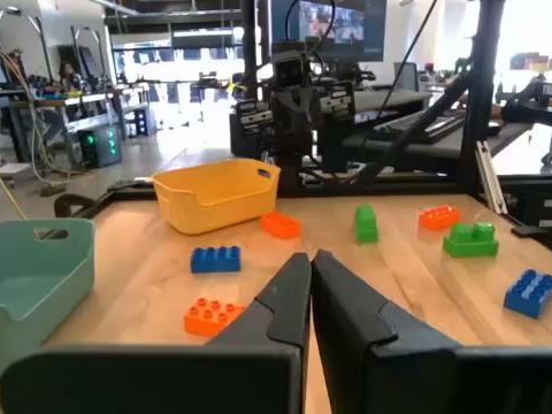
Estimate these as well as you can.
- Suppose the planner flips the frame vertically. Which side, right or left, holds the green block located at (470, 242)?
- right
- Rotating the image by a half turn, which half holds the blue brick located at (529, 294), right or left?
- left
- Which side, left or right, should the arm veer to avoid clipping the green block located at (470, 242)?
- left
